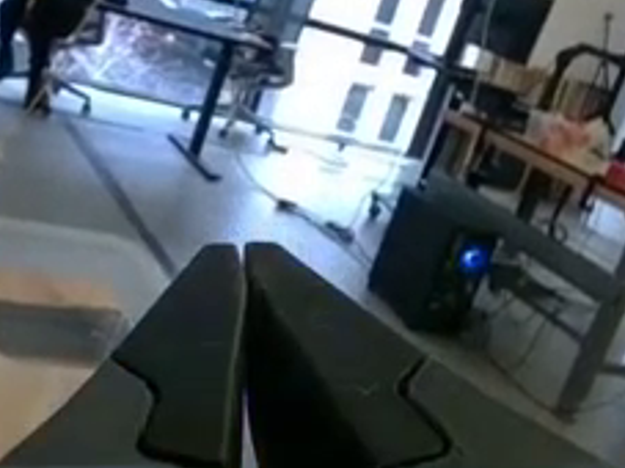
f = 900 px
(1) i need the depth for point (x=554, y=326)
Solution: roughly 374 cm
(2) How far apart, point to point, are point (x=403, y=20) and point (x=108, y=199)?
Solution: roughly 256 cm
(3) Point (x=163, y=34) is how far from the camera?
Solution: roughly 492 cm
